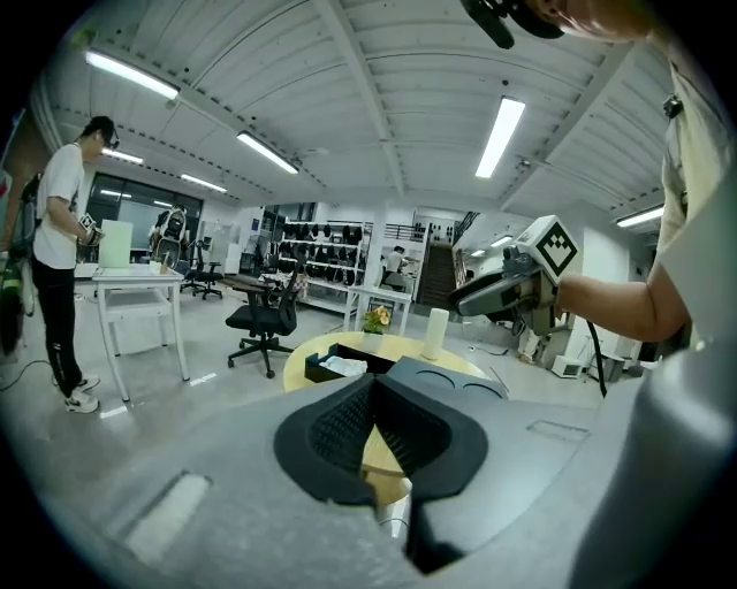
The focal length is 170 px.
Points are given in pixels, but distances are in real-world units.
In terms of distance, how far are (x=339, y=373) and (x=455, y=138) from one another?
2.777 meters

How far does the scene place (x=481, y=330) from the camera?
3740 mm

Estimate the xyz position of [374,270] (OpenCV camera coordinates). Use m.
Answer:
(0.101, -0.406, 3.690)

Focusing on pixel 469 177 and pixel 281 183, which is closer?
pixel 469 177

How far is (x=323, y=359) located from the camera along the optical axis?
0.404 m

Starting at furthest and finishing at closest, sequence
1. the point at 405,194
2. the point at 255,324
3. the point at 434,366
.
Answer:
the point at 405,194
the point at 255,324
the point at 434,366

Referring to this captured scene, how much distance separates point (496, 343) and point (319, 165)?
198.26 inches

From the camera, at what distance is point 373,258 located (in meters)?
3.683

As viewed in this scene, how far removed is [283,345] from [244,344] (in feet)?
1.450

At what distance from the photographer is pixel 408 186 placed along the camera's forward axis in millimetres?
3286

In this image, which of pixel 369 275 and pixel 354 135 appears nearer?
pixel 354 135

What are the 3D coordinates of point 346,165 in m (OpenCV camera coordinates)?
(-0.455, -2.370, 2.873)

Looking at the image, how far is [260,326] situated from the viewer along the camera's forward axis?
4.054 ft

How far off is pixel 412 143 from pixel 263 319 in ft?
8.295

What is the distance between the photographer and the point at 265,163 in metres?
2.800

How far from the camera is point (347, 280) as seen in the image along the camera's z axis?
11.209 ft

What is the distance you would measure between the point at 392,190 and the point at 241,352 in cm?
388.3

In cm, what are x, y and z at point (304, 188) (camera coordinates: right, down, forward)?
(-169.8, -264.7, 398.9)

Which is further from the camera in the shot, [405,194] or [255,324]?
[405,194]

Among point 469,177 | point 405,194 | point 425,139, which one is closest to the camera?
point 425,139

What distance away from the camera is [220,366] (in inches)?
46.32

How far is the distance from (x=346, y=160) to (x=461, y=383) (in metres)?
3.543

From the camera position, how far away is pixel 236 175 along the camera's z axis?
3.183 m
